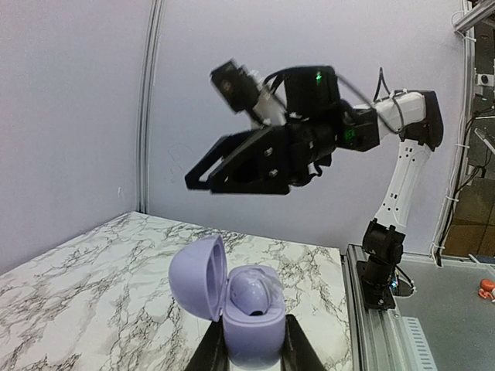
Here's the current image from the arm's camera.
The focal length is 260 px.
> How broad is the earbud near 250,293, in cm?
1.2
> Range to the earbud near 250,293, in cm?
7.5
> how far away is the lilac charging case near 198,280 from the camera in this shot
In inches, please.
3.0
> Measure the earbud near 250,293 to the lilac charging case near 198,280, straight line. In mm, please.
17
